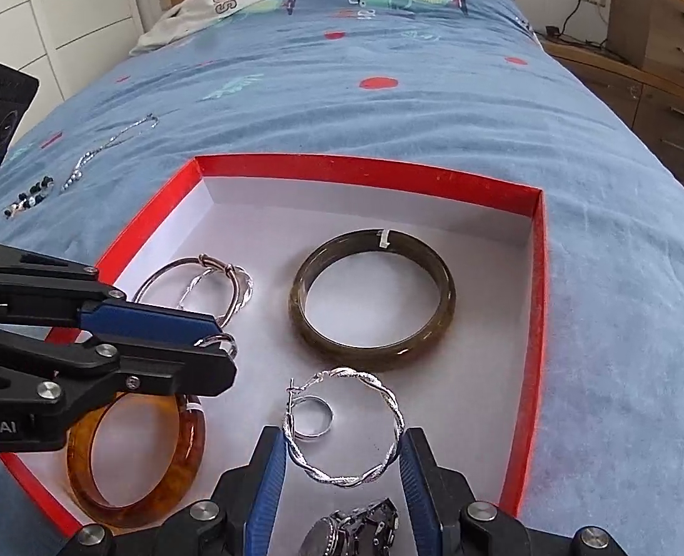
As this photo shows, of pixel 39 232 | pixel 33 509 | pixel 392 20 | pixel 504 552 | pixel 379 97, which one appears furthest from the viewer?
pixel 392 20

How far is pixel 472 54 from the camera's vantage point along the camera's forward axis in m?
0.530

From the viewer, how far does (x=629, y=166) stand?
0.255 metres

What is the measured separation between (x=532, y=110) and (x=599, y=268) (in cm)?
22.8

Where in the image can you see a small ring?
(316, 415)

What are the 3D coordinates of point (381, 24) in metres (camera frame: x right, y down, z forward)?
(0.090, -0.606, 0.763)

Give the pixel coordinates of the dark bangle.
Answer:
(374, 293)

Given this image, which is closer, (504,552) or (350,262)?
(504,552)

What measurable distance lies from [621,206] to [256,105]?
356 mm

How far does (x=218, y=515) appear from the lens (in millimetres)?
69

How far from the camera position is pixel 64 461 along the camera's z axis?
132mm

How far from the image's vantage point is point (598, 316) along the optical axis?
149 mm

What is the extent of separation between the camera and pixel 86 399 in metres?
0.086

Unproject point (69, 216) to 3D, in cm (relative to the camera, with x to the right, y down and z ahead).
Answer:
(-23.6, -6.4, 27.4)

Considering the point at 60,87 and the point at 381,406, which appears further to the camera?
the point at 60,87

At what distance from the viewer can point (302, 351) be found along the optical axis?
0.161 metres

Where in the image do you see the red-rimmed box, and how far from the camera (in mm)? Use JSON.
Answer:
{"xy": [534, 350], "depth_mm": 109}

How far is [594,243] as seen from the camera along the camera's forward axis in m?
0.182

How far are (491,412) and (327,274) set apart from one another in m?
0.099

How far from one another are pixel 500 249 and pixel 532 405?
0.097 m
